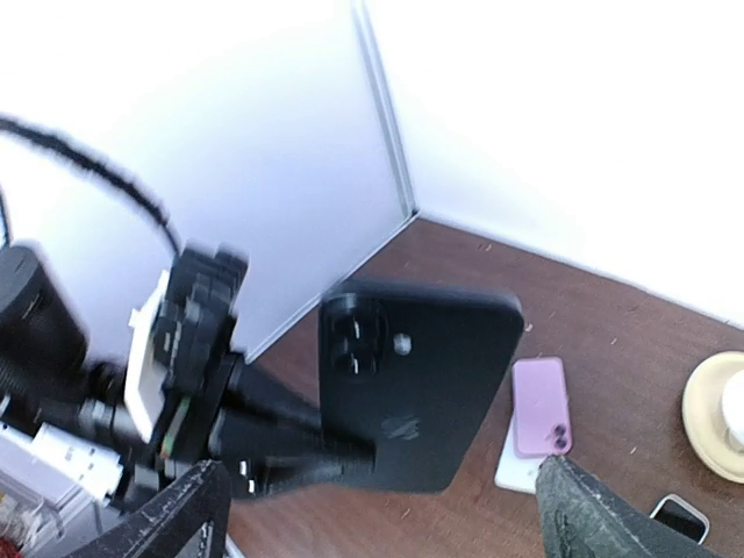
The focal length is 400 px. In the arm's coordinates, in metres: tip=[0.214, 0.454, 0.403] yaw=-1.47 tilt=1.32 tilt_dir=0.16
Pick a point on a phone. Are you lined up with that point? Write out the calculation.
Phone: at (416, 355)
Going straight down, the gripper lands: below the image
Error right in the image ~ 0.011 m
Error up in the image ~ 0.054 m
Image right, in the arm's axes = (cos(yaw), sin(yaw)) = (cos(-1.47), sin(-1.47)) = (0.101, -0.995)
Image up, in the arm's axes = (-sin(yaw), cos(yaw)) = (0.995, 0.101)
Move = error right * image right + error up * image up = 0.011 * (0.101, -0.995) + 0.054 * (0.995, 0.101) = (0.055, -0.005) m
New position = tip + move = (0.214, 0.454) + (0.055, -0.005) = (0.269, 0.449) m
Length of the move = sqrt(0.055**2 + (-0.005)**2) = 0.055 m
Lined up (within 0.02 m)? 0.055 >= 0.02, so no
